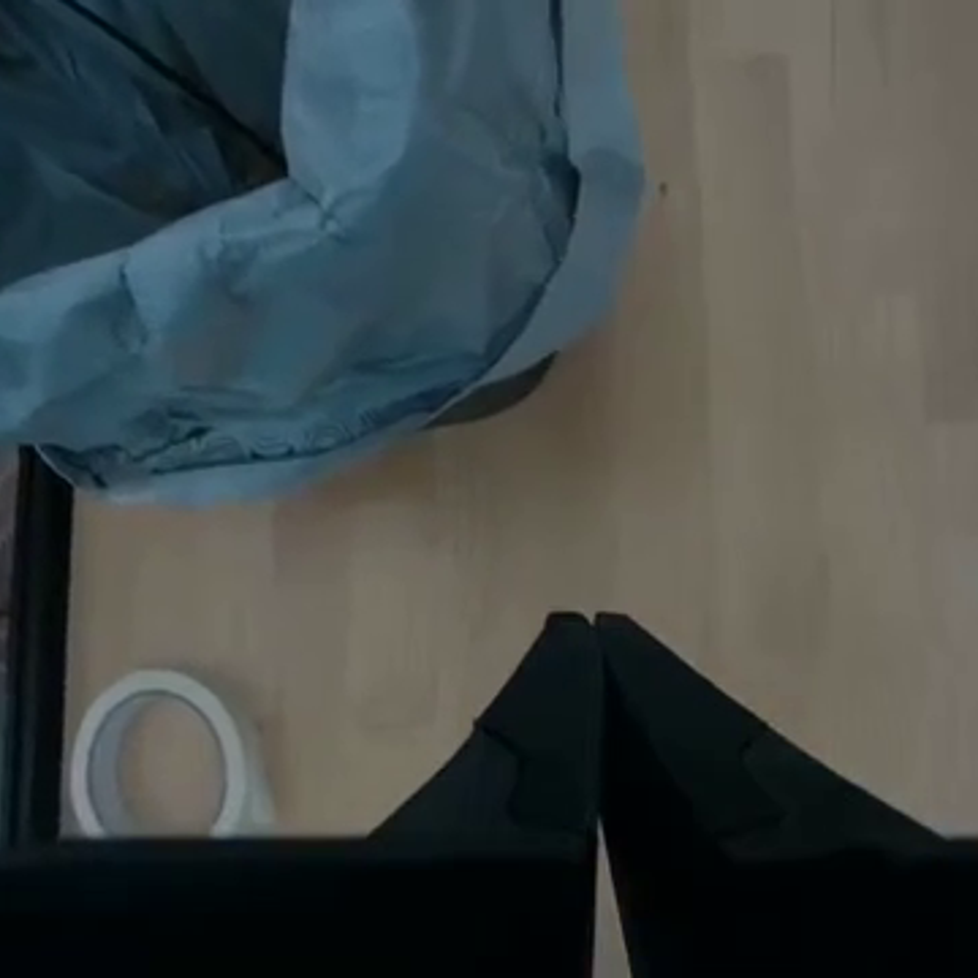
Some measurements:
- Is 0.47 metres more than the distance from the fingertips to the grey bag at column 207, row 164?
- yes
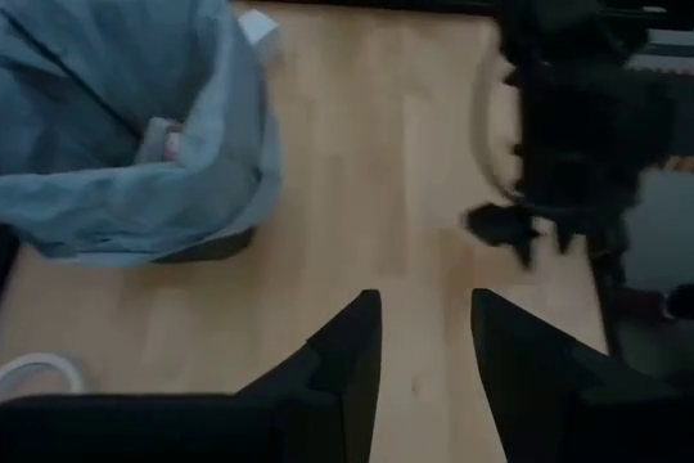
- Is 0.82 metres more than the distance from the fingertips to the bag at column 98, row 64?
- yes
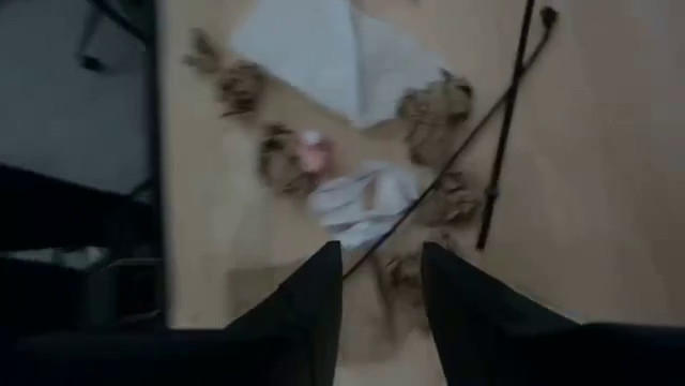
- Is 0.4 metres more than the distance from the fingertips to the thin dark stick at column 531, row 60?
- yes
